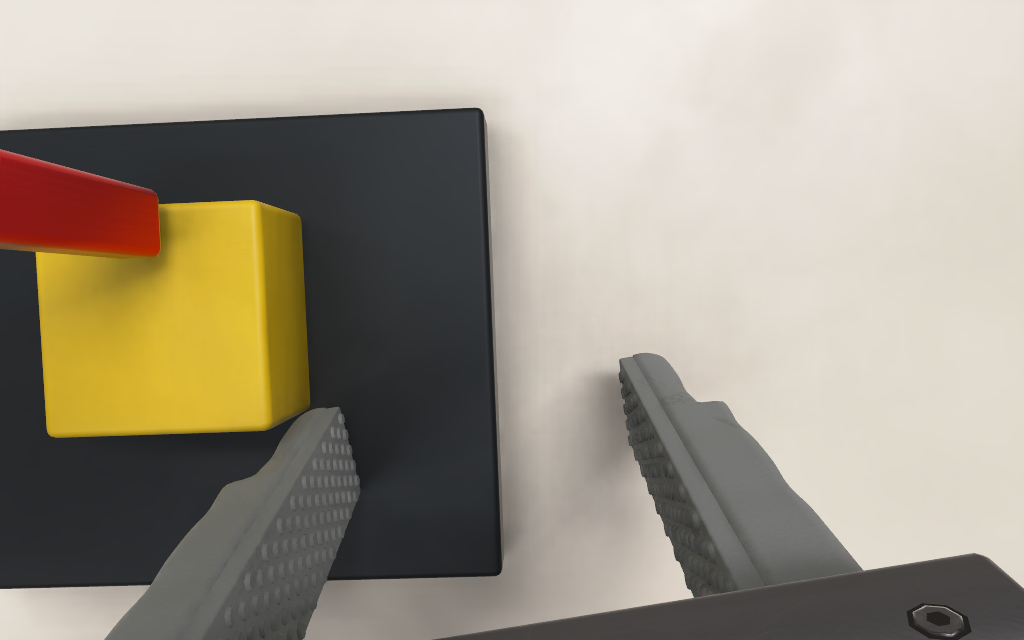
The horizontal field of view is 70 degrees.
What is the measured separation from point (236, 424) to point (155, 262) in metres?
0.039

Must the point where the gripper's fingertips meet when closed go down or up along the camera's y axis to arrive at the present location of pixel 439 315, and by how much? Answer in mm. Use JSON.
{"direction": "up", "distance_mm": 28}

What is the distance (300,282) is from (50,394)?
0.192 ft

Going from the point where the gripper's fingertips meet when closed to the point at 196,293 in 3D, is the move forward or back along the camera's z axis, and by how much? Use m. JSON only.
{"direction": "back", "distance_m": 0.027}

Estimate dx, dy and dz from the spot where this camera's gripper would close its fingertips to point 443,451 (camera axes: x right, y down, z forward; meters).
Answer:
(-0.011, 0.007, 0.003)

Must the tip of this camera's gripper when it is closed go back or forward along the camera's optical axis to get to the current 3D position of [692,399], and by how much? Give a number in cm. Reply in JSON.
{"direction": "back", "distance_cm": 3.7}

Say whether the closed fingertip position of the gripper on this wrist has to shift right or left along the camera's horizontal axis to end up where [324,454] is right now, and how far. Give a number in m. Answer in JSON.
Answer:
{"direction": "left", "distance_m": 0.035}

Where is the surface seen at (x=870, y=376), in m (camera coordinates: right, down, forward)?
(0.096, 0.015, 0.197)

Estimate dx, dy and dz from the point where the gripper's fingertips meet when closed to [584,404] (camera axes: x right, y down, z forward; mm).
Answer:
(26, -3, 16)

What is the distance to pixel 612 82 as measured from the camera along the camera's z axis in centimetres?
19.7

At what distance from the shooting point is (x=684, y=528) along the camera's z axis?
0.400 ft

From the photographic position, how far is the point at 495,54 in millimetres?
197

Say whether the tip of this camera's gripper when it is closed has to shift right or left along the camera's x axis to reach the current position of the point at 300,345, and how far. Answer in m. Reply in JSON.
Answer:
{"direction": "left", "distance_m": 0.046}

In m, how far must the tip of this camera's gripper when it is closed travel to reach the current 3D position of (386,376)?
0.029

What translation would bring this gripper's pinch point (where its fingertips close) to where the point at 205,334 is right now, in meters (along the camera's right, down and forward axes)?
(-0.059, -0.023, -0.027)

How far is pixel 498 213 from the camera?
7.83 inches

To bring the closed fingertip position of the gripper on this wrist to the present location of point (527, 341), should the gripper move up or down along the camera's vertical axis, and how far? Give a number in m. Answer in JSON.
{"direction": "up", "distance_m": 0.021}

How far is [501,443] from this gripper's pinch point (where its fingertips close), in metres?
0.019

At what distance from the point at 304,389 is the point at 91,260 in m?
0.055

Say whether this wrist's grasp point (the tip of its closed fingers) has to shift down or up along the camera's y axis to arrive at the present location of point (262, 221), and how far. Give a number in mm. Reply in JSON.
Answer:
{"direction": "up", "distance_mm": 48}
